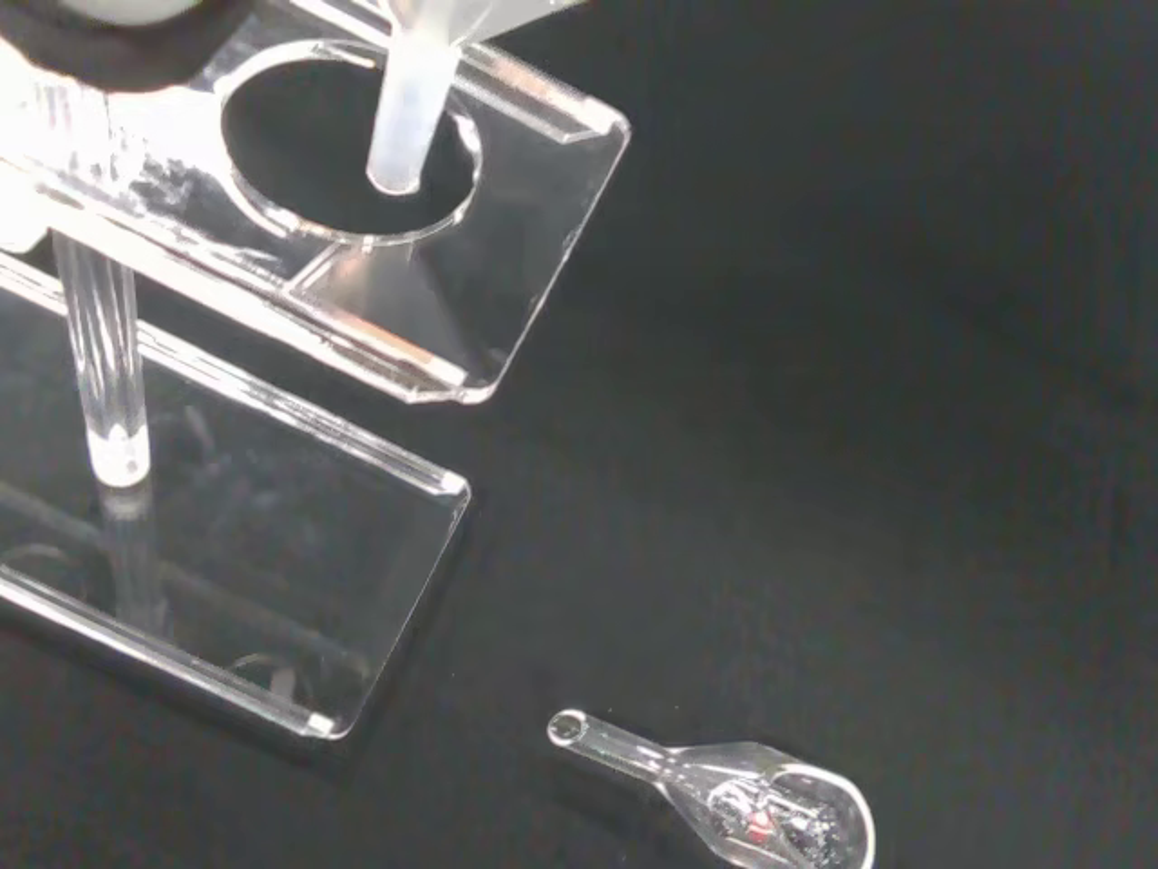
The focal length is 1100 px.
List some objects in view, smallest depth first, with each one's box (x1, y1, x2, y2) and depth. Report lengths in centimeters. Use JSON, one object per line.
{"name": "clear glass flask", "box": [548, 710, 876, 869], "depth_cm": 34.4}
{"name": "clear acrylic rack", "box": [0, 0, 628, 740], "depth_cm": 34.5}

